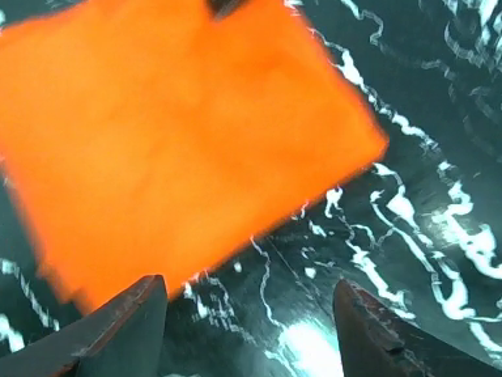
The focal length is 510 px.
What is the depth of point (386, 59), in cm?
38.2
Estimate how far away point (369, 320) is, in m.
0.113
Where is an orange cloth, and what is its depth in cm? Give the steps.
Position in the image: (158, 132)
Edges: (17, 208), (300, 16)
Size in the image = √((300 - 17)² + (208 - 16)²) = 342 px
Physical size ≈ 24.7 cm
Depth = focal length × physical size / size in the image = 510 × 24.7 / 342 = 36.8 cm
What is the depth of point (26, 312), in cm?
33.3
